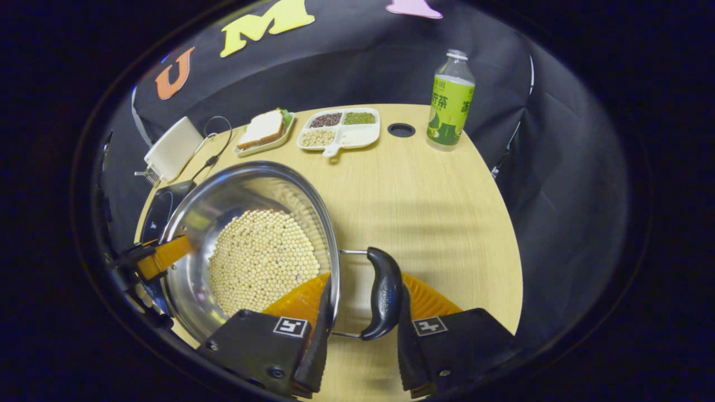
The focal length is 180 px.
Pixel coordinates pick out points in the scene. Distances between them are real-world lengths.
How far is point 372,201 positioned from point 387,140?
0.154 meters

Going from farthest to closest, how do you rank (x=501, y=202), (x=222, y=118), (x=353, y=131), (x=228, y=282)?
(x=222, y=118) > (x=353, y=131) > (x=501, y=202) > (x=228, y=282)

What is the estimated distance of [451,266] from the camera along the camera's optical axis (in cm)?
18.1

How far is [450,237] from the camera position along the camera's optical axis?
0.202m

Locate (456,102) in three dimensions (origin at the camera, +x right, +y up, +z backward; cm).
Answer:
(14.1, 16.9, -19.1)

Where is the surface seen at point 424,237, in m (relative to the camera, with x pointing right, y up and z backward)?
(0.080, -0.045, -0.207)

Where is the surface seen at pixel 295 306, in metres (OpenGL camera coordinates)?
(-0.038, -0.068, -0.086)

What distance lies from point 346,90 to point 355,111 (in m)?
0.195

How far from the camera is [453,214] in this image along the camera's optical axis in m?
0.219

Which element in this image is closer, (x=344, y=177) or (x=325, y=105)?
(x=344, y=177)

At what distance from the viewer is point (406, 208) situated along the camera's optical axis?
9.13 inches

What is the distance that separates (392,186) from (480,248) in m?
0.159

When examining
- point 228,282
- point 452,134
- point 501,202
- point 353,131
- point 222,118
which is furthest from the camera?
point 222,118

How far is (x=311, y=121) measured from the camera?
362 mm

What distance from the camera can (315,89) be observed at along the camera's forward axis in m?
0.452

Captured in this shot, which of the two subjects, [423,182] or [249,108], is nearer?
[423,182]

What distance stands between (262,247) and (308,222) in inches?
3.02

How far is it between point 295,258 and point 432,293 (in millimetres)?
149

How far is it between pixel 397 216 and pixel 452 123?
0.621 ft

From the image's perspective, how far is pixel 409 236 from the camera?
0.210 m

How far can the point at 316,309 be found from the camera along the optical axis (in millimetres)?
86

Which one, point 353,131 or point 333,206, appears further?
point 353,131

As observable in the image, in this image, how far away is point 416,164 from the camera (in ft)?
0.899
